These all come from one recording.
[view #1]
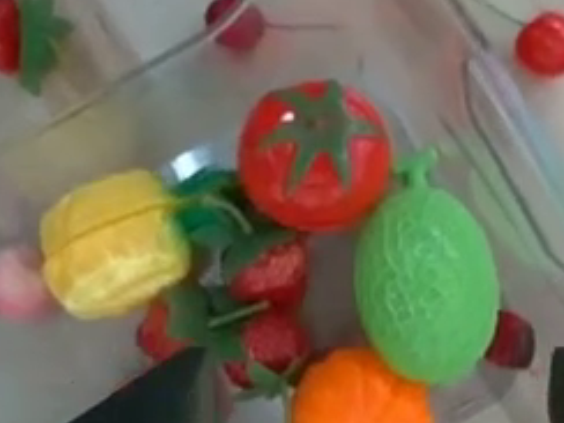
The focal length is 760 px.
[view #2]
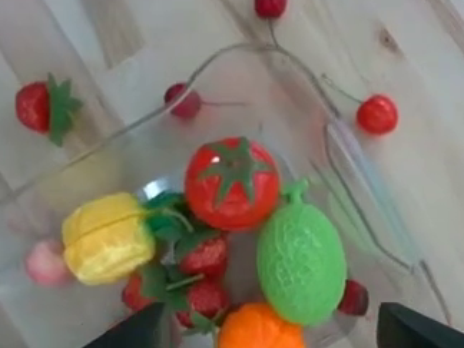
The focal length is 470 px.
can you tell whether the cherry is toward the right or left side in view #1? right
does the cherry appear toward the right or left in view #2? right
